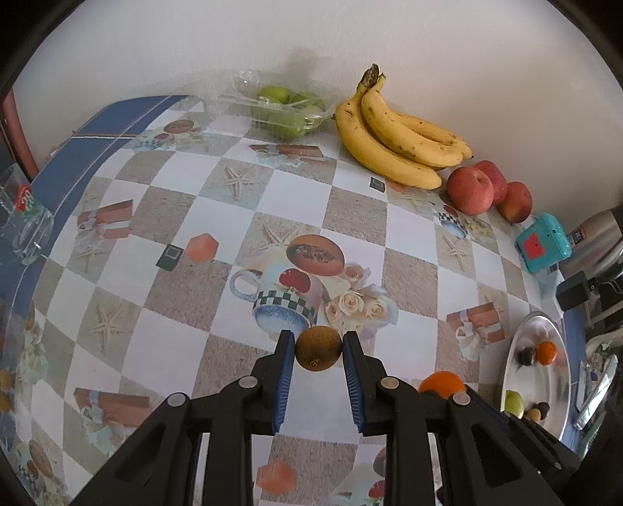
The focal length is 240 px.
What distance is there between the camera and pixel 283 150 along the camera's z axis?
10.59 inches

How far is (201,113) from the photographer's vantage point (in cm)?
28.7

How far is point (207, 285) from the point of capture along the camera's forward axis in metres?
0.183

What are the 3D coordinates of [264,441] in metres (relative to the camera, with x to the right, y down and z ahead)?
(-0.037, 0.122, 0.140)

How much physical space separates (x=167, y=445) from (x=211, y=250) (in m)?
0.174

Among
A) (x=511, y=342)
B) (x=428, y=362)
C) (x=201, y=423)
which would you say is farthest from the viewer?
(x=511, y=342)

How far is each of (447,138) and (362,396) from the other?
35.5cm

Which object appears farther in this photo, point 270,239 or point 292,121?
point 292,121

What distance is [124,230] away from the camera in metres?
0.183

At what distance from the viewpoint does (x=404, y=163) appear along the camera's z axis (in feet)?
0.857

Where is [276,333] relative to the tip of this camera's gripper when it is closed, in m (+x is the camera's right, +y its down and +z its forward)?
(-0.030, 0.011, 0.048)

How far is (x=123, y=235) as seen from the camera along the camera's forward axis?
0.595ft

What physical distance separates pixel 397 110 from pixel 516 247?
0.307 m

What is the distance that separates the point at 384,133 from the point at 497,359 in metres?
0.303

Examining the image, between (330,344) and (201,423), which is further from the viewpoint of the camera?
(330,344)

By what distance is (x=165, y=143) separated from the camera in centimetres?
24.2

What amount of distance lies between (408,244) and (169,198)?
0.257 m

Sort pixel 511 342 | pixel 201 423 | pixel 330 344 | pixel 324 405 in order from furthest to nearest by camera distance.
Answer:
pixel 511 342 > pixel 324 405 > pixel 330 344 > pixel 201 423

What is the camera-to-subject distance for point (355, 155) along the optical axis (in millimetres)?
272

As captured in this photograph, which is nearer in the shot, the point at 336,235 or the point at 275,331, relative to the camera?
the point at 275,331

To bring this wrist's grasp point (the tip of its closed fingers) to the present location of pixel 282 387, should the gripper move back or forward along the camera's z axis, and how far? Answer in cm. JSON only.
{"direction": "back", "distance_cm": 4.8}

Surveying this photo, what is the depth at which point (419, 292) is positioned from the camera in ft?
0.721

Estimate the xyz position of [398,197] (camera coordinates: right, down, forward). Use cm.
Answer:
(10.2, -9.4, 27.0)

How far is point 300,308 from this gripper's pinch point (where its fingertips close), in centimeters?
6.3

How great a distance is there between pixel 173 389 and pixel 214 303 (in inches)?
3.05

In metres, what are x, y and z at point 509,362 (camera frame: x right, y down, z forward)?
(0.197, 0.089, 0.172)

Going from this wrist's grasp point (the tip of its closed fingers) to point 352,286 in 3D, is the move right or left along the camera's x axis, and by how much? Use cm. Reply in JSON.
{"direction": "right", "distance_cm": 3.3}
